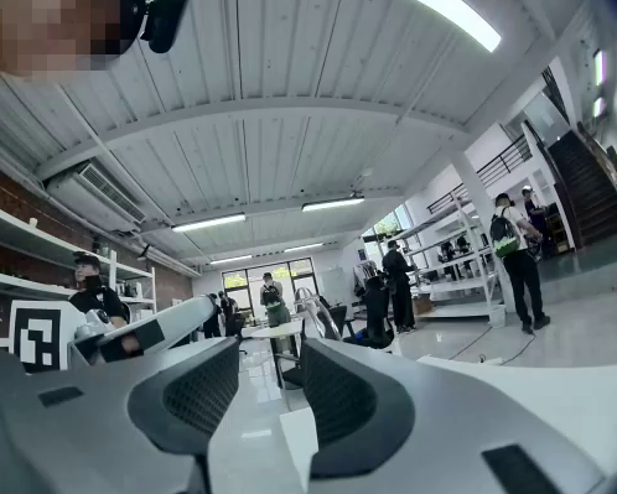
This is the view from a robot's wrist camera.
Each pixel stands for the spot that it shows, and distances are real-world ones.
The spot at (196, 150) and the spot at (408, 113) sit about 2.45 meters from each other.
The straight-line distance between the spot at (305, 84) and the spot at (134, 171) is 2.16 meters.
From the viewpoint of this photo, the spot at (408, 113) is 1.82 meters away.
The Euclidean distance from the spot at (175, 238) to the spot at (226, 266) measures 1.48 meters.
The spot at (175, 238) sits deeper in the scene than the spot at (134, 171), by 1.67 meters.
The depth of the spot at (409, 164) is 3.15 meters.
Relative to the camera, the spot at (226, 266) sits at a depth of 4.37 meters.
